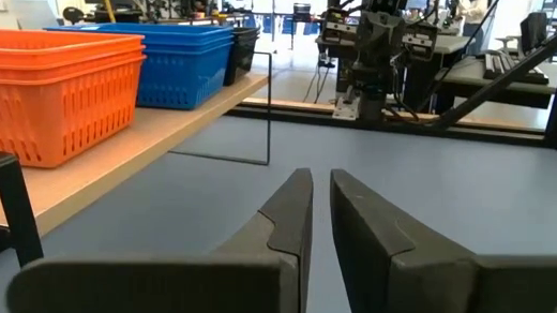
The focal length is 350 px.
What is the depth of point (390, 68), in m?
0.697
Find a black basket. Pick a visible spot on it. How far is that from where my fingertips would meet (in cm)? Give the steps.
Where the fingertips would meet: at (322, 189), depth ≈ 11.0 cm
Black basket: at (245, 34), depth ≈ 41.9 cm
Forward = object depth − fingertip depth = 41.9 − 11.0 = 30.9 cm
Right of the fingertips ≈ -6.3 cm
Down from the fingertips ≈ -13.3 cm
Distance = √(forward² + right² + down²) = √(30.9² + (-6.3)² + (-13.3)²) = 34.2 cm
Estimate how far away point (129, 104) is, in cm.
26.8
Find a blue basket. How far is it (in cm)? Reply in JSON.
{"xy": [187, 49], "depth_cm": 30.3}
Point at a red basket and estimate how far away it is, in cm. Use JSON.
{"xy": [41, 86], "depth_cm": 18.4}
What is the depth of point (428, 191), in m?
0.505
